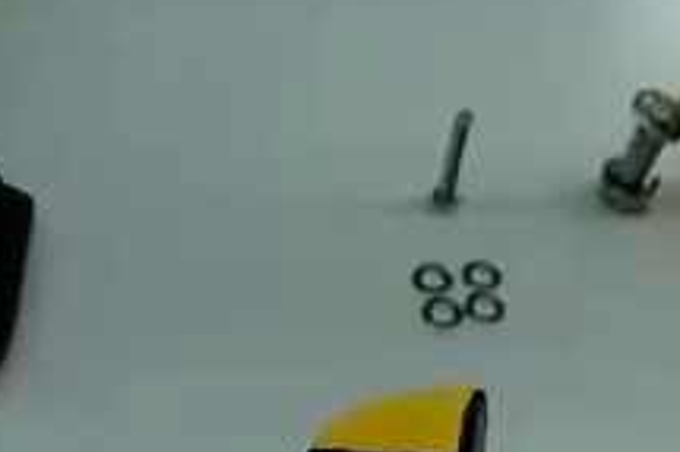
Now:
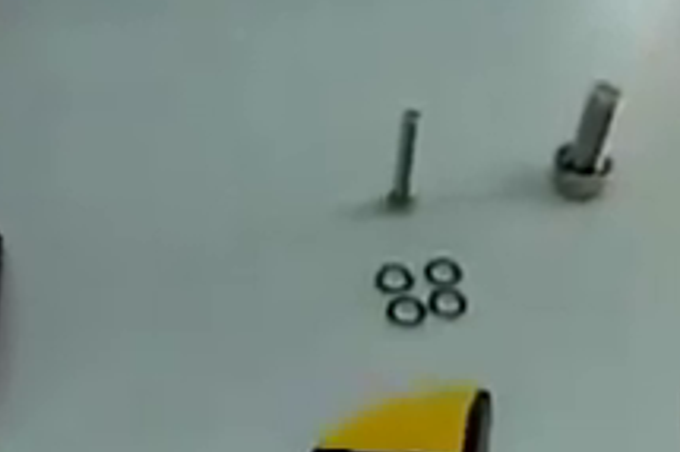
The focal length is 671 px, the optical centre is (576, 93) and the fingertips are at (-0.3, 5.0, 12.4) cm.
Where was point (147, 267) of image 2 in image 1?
[180, 245]
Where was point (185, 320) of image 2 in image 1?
[215, 303]
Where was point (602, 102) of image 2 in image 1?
[650, 118]
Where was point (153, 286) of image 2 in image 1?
[185, 265]
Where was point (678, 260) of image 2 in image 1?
out of view
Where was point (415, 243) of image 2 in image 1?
[456, 244]
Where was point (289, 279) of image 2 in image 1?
[324, 271]
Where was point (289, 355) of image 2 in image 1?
[319, 347]
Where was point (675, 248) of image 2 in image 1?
out of view
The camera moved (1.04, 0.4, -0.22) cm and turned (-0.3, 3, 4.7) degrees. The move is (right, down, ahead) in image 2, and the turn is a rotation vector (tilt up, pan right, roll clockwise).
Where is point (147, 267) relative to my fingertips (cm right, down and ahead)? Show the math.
Match in image 1: (180, 245)
Lens distortion: too large to triangulate
Depth ≈ 26.4 cm
Right of the camera ≈ -20.5 cm
Down from the camera ≈ 8.3 cm
Offset = (right, down, depth) - fingertips = (-20.5, 8.3, 26.4) - (-0.3, 5.0, 12.4) = (-20.2, 3.3, 14.0) cm
Is that point where the fingertips would close? no
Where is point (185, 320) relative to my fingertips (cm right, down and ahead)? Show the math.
Match in image 1: (215, 303)
Lens distortion: too large to triangulate
Depth ≈ 24.9 cm
Right of the camera ≈ -17.4 cm
Down from the camera ≈ 10.1 cm
Offset = (right, down, depth) - fingertips = (-17.4, 10.1, 24.9) - (-0.3, 5.0, 12.4) = (-17.1, 5.1, 12.5) cm
Is that point where the fingertips would close? no
